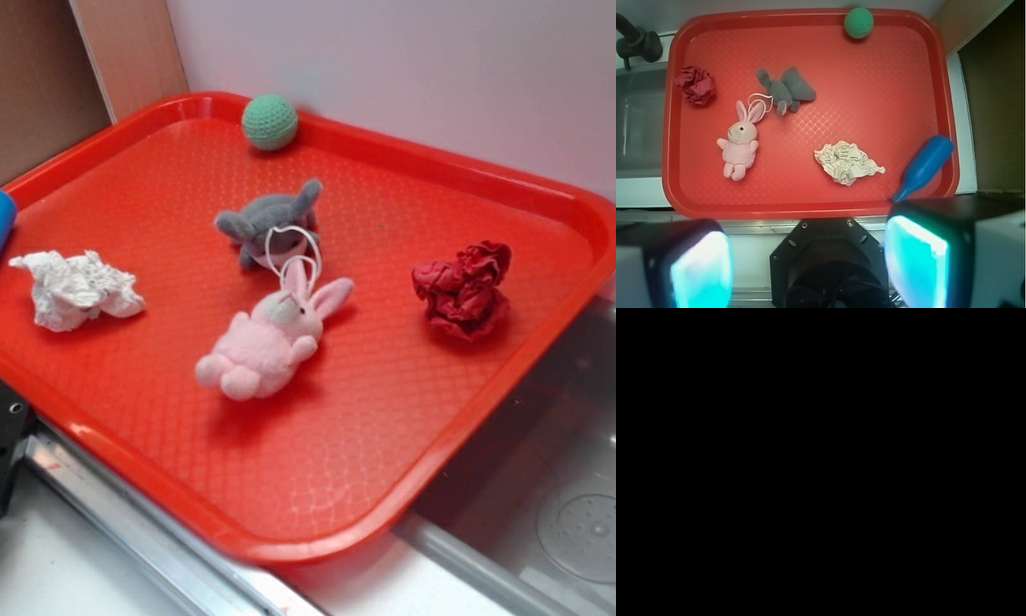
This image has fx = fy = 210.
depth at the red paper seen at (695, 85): 279 mm
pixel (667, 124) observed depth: 283 mm
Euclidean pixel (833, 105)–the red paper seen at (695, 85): 192 mm
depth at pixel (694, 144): 297 mm
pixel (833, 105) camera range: 303 mm
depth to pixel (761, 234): 300 mm
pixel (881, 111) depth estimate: 303 mm
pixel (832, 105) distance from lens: 303 mm
